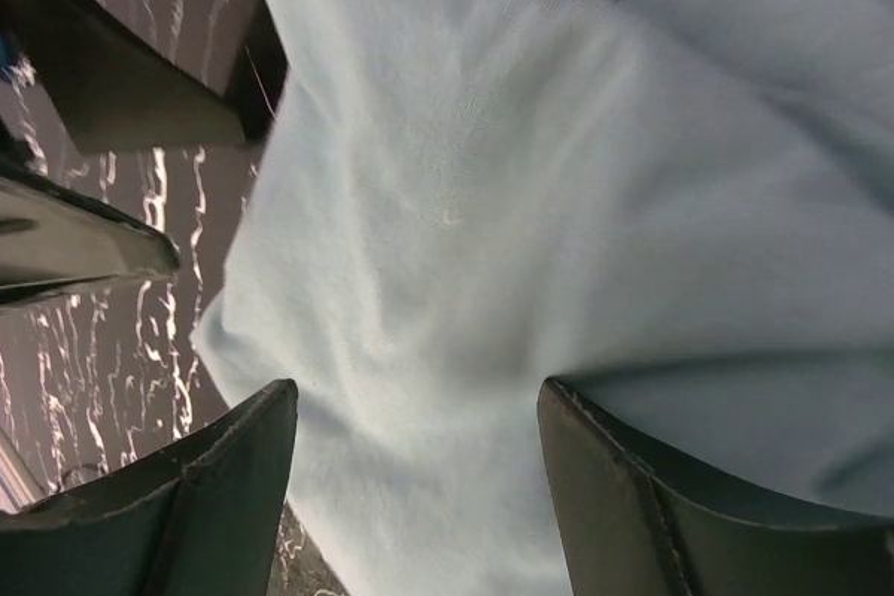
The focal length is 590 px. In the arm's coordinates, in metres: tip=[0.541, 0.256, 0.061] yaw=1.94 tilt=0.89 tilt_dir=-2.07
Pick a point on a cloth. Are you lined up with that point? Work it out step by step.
Cloth: pixel (593, 166)
Where the gripper would land, going straight down: (441, 379)
Offset right in the picture: about 0.042 m
Offset up in the picture: about 0.056 m
Picture right, in the arm's axes = (cos(yaw), sin(yaw)) = (cos(1.94), sin(1.94)) = (-0.361, 0.933)
Picture up, in the arm's axes = (-sin(yaw), cos(yaw)) = (-0.933, -0.361)
Move = offset right * picture right + offset up * picture up = 0.042 * (-0.361, 0.933) + 0.056 * (-0.933, -0.361) = (-0.067, 0.019) m
Goal = tip + move = (0.541, 0.256) + (-0.067, 0.019) = (0.474, 0.275) m
Length of the move = sqrt((-0.067)^2 + 0.019^2) = 0.070 m
Lined up (within 0.02 m)? 0.070 >= 0.02, so no
